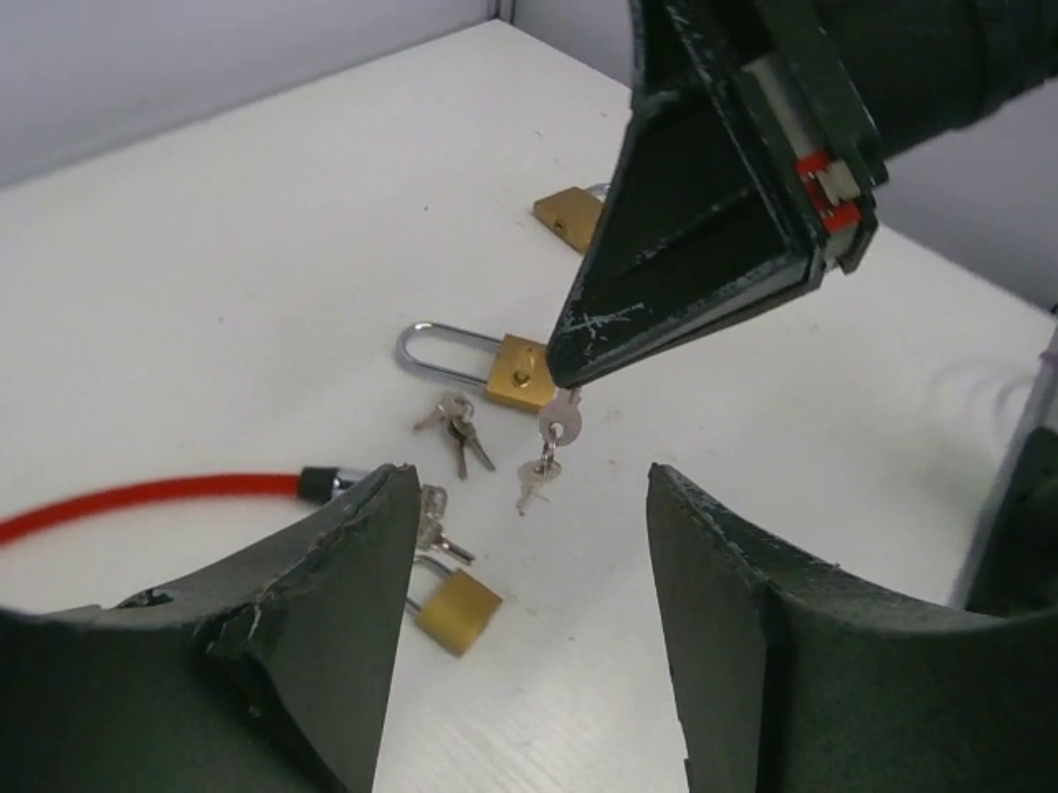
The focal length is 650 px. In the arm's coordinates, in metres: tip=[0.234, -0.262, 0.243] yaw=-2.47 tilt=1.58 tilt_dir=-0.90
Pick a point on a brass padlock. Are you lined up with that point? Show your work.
Brass padlock: pixel (457, 612)
Going straight down, the gripper lands at: (465, 726)
Gap right in the picture: about -0.010 m
Gap up in the picture: about 0.052 m
Picture right, in the arm's axes = (cos(yaw), sin(yaw)) = (cos(-2.47), sin(-2.47)) = (-0.783, -0.622)
Picture up, in the arm's axes = (-sin(yaw), cos(yaw)) = (0.622, -0.783)
Move = gap right * picture right + gap up * picture up = -0.010 * (-0.783, -0.622) + 0.052 * (0.622, -0.783) = (0.040, -0.034) m
New position = tip + move = (0.234, -0.262) + (0.040, -0.034) = (0.274, -0.296) m
Distance to move = sqrt(0.040^2 + (-0.034)^2) = 0.052 m
Lined up (within 0.02 m)? 0.052 >= 0.02, so no
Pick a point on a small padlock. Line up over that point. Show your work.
Small padlock: pixel (571, 213)
Going straight down, the gripper lands at: (465, 726)
Gap right in the picture: about 0.057 m
Gap up in the picture: about 0.400 m
Picture right, in the arm's axes = (cos(yaw), sin(yaw)) = (cos(-2.47), sin(-2.47)) = (-0.783, -0.622)
Picture up, in the arm's axes = (-sin(yaw), cos(yaw)) = (0.622, -0.783)
Move = gap right * picture right + gap up * picture up = 0.057 * (-0.783, -0.622) + 0.400 * (0.622, -0.783) = (0.204, -0.349) m
New position = tip + move = (0.234, -0.262) + (0.204, -0.349) = (0.438, -0.611) m
Distance to move = sqrt(0.204^2 + (-0.349)^2) = 0.404 m
Already lined up (within 0.02 m)? 0.404 >= 0.02, so no
